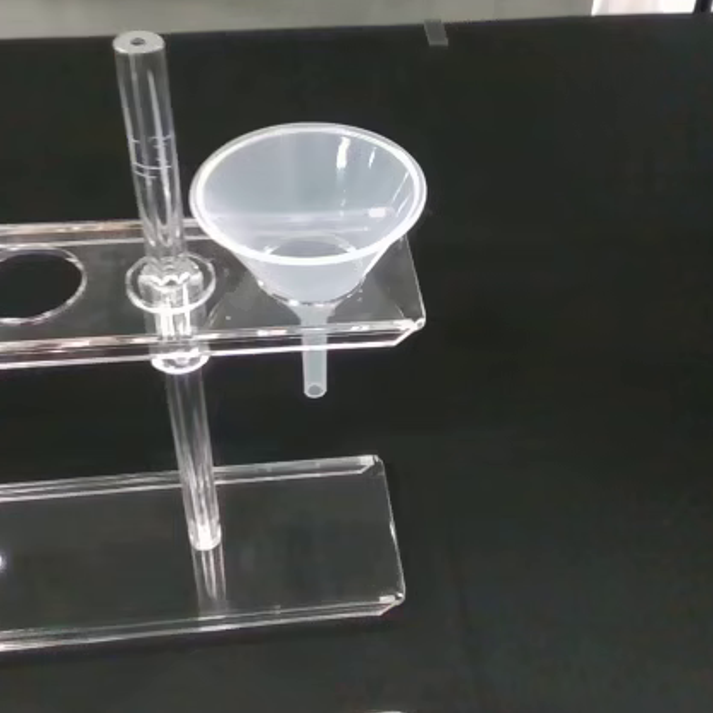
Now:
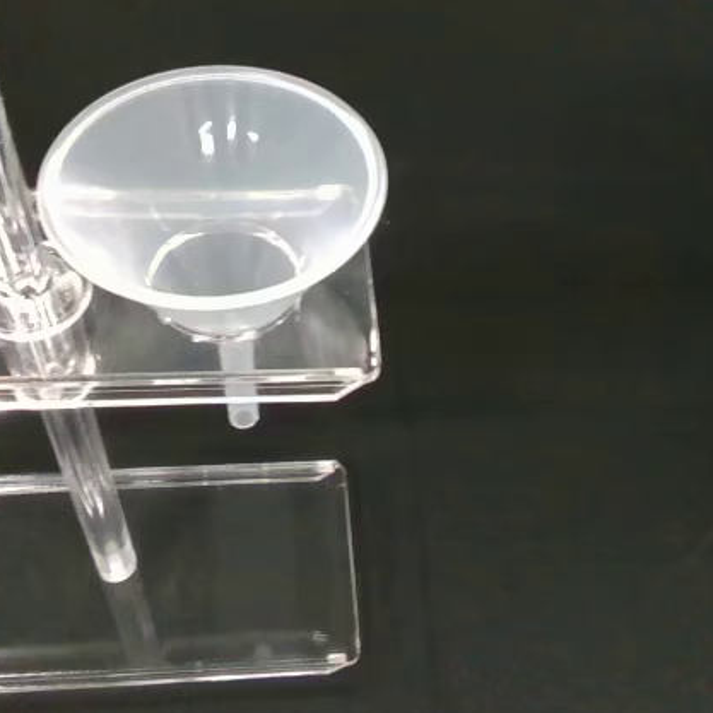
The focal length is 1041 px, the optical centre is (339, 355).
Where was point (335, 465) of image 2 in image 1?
[375, 459]
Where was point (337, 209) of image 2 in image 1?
[385, 222]
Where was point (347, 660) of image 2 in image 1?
[396, 600]
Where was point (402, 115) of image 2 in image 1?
hidden
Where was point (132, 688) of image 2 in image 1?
[223, 628]
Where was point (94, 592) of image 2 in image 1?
[187, 559]
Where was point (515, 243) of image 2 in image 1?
[508, 293]
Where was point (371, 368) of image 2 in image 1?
[419, 323]
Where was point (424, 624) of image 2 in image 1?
[454, 577]
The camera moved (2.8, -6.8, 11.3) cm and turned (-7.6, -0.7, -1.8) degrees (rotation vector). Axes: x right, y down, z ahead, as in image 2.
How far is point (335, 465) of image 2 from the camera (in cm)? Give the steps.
In image 1: (375, 459)
Lens distortion: small
Without the rotation = (375, 459) rotated by (7.6, 0.7, 1.8) degrees = (386, 322)
Shift in y = 322 - 465 = -143 px
Pixels from centre = 322 - 355 = -33 px
Depth = (focal length * move down - pixels from centre * move ahead) / shift = (1041 * (-6.8) - (-33) * 11.3) / (-143) = (-7078.8 - (-372.9)) / (-143) = -6705.9 / (-143) = 46.9 cm
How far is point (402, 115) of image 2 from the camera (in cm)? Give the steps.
In image 1: hidden, so can't triangulate
Depth by eye ~ 63.7 cm
